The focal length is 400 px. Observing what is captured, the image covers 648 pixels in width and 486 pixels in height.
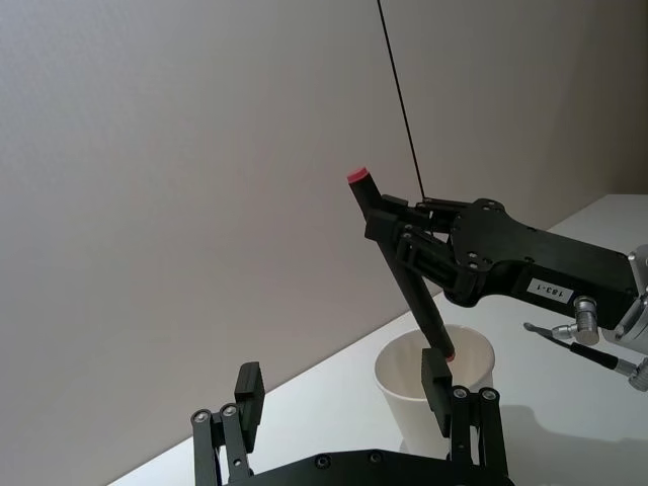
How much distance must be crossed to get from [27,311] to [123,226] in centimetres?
11.5

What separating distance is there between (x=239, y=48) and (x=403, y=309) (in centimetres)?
40.2

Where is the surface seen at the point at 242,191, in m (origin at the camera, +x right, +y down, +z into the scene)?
(-0.094, -0.051, 0.452)

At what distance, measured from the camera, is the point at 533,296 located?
0.216 meters

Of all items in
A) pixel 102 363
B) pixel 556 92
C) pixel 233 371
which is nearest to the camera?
pixel 102 363

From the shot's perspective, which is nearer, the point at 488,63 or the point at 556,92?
the point at 488,63

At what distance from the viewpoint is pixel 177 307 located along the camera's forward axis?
0.438 meters

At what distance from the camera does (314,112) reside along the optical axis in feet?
1.565

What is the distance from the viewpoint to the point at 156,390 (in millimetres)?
439

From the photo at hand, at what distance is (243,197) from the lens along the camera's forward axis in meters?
0.453

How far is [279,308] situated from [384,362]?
0.206 meters

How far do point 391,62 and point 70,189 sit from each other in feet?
1.305

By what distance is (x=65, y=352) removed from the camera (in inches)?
15.50

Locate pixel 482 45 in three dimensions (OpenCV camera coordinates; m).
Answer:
(0.225, -0.277, 0.570)

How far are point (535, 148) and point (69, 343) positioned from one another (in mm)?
701

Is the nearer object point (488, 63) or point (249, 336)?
point (249, 336)

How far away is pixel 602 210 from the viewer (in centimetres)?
71.1

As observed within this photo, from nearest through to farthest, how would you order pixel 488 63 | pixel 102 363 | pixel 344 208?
pixel 102 363 < pixel 344 208 < pixel 488 63

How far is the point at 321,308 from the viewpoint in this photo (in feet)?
1.707

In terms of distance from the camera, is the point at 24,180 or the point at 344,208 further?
the point at 344,208

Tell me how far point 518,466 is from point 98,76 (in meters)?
0.501

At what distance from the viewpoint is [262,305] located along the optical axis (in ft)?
1.585

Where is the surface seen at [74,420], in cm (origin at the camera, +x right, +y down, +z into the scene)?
(-25.9, 18.9, 40.6)
